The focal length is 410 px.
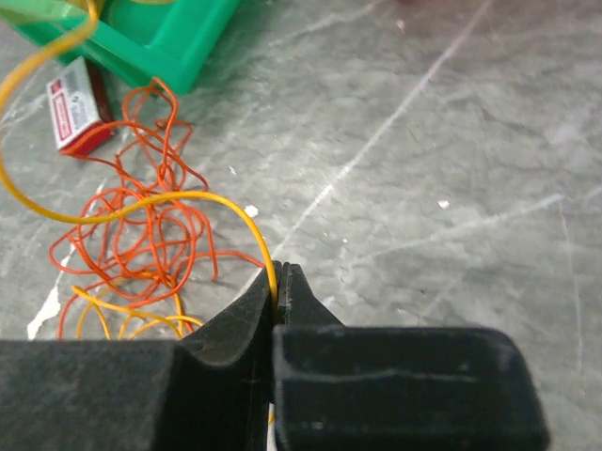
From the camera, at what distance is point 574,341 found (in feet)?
0.499

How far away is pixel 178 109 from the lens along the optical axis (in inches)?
10.45

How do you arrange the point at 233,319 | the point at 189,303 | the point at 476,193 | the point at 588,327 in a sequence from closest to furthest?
the point at 233,319 < the point at 588,327 < the point at 476,193 < the point at 189,303

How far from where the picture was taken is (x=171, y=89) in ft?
0.761

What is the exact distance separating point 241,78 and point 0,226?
209 millimetres

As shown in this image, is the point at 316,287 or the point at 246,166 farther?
the point at 246,166

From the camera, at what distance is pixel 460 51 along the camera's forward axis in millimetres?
205

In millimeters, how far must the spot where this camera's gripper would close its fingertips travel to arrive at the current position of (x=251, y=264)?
65

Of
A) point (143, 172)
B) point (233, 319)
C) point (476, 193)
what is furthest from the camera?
point (143, 172)

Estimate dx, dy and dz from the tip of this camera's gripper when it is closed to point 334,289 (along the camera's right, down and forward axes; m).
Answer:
(0.022, 0.012, 0.042)

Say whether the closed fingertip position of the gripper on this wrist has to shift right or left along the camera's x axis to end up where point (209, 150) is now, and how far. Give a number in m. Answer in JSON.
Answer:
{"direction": "left", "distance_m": 0.049}

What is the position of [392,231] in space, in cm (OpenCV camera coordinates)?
(4.2, 0.3, 19.0)

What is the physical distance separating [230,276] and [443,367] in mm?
188

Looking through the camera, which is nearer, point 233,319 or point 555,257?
point 233,319

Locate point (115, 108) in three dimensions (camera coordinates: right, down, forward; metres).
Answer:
(-0.132, -0.083, 0.288)

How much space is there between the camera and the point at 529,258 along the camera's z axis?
0.166 m

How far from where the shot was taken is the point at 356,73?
224mm

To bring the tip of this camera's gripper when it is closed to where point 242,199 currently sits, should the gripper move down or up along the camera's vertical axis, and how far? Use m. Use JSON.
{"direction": "up", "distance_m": 0.032}

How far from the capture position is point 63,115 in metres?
0.281

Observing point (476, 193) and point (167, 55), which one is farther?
point (167, 55)

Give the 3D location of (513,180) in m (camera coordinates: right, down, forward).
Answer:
(0.093, -0.020, 0.177)

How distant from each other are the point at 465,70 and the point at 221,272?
0.161 metres

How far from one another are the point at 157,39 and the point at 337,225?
0.142 meters

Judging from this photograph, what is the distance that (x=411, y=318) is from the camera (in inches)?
6.90

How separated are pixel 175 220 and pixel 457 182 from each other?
0.152m

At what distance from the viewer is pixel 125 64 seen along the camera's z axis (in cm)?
24.5

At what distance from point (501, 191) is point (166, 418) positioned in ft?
0.587
